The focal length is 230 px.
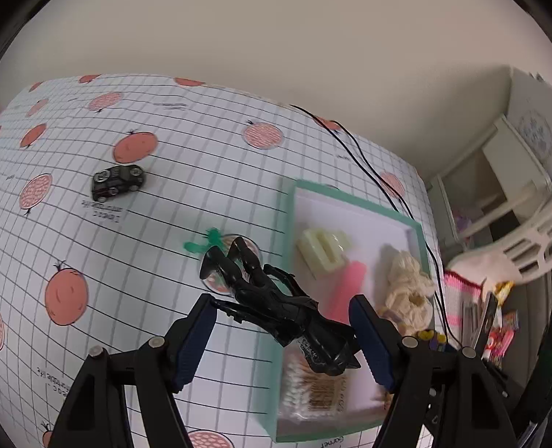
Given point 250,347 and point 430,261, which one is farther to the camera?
point 430,261

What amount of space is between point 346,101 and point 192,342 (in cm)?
50.2

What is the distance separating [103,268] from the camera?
18.3cm

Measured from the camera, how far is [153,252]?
211 mm

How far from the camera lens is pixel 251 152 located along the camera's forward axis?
12.50 inches

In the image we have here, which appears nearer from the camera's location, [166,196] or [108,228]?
[108,228]

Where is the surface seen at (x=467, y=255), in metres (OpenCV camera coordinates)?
(0.361, 0.052, 0.305)

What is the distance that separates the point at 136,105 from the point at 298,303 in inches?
16.30

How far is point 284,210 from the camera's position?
0.285 m

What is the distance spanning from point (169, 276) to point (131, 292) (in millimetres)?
46

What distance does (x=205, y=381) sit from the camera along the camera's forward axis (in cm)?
16.7

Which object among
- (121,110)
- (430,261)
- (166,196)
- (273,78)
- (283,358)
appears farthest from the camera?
(273,78)

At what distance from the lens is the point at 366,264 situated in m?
0.284

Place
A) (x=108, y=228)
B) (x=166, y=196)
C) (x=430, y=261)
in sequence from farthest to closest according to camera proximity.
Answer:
(x=430, y=261) → (x=166, y=196) → (x=108, y=228)

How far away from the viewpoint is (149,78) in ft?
1.114

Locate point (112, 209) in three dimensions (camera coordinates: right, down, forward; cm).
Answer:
(-19.5, -2.0, 21.5)

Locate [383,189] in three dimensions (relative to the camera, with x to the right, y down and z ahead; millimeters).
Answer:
(194, -65, 371)

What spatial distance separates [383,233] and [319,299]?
15.7 centimetres

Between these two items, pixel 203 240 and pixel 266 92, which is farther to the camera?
pixel 266 92

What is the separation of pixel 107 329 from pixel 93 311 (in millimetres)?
25

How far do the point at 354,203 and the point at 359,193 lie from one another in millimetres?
56

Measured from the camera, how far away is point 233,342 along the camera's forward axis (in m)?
0.195

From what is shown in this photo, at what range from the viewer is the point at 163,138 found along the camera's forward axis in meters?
0.284
